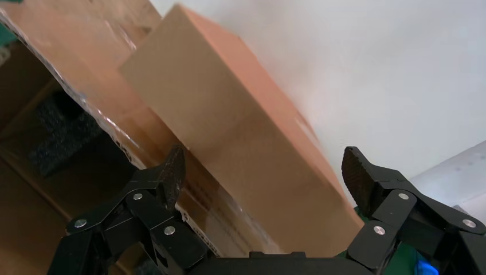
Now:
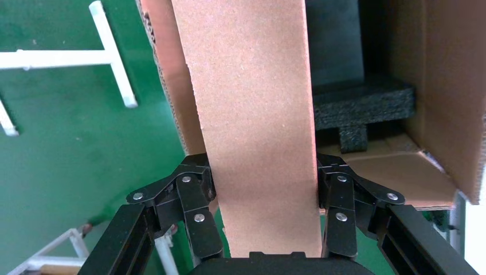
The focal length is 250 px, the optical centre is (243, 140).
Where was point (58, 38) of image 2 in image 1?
out of view
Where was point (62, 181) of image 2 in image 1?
out of view
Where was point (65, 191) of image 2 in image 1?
out of view
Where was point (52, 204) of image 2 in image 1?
out of view
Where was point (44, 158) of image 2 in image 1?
out of view
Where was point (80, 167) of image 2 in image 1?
out of view
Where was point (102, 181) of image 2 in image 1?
out of view
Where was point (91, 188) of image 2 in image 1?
out of view
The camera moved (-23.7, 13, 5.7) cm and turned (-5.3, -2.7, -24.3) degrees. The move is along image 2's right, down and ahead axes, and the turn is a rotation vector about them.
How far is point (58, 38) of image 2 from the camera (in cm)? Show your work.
Match in image 1: out of view, so can't triangulate
Estimated depth ~ 105.4 cm
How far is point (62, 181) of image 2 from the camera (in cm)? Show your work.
Match in image 1: out of view, so can't triangulate
Estimated depth ~ 139.0 cm
